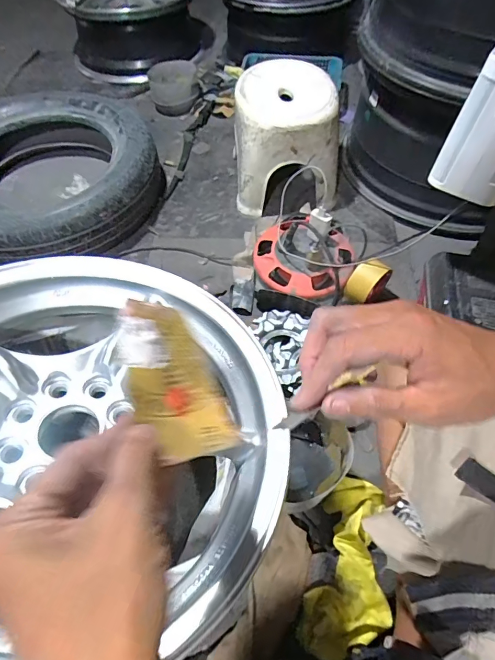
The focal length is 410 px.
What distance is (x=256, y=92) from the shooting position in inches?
34.55

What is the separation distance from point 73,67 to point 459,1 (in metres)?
1.168

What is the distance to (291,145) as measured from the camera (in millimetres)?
839

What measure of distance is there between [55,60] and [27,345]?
1.227 m

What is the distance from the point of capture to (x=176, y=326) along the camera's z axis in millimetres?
298

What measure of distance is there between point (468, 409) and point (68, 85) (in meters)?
1.572

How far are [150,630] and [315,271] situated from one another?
0.696 meters

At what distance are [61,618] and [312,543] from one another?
21.36 inches

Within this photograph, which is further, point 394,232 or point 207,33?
point 207,33

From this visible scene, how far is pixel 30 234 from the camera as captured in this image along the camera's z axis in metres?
0.806

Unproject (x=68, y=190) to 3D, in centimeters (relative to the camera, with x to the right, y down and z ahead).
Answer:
(-45.2, -35.3, 103.7)

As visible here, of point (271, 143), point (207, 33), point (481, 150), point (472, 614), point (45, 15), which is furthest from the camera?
point (207, 33)

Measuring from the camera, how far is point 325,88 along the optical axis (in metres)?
0.844

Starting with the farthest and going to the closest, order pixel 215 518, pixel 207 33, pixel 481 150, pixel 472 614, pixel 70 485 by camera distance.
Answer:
pixel 207 33, pixel 481 150, pixel 215 518, pixel 472 614, pixel 70 485

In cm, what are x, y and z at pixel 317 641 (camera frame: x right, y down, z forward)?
(9.1, 40.2, 52.9)

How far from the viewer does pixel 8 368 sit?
39.5cm

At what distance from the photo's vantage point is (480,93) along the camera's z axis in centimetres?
47.9

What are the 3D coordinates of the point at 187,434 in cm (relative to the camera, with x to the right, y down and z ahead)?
(-3.7, 6.5, 25.6)

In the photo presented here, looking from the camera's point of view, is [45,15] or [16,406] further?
[45,15]

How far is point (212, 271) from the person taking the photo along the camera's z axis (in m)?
0.917

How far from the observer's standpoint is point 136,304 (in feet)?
0.917

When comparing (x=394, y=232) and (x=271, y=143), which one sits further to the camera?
(x=394, y=232)

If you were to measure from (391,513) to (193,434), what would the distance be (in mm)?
337
